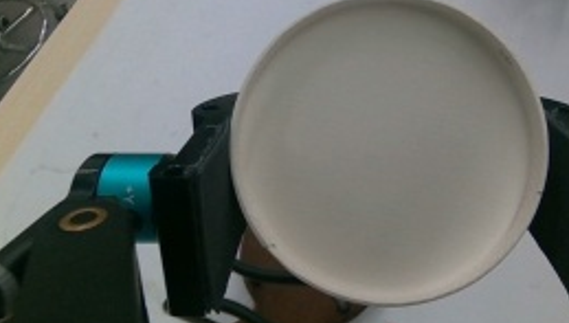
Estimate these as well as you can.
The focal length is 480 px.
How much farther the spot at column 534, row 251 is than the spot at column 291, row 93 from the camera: 24.9 centimeters.
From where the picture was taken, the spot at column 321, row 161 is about 7.5 centimeters away.
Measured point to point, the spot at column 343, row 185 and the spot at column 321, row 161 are 0.5 centimeters apart.
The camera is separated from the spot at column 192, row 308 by 8.1 centimeters.
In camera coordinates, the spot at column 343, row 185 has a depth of 7.5 centimeters.
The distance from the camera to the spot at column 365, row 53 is 7.1 centimeters.
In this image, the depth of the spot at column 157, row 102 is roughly 44.4 centimeters.
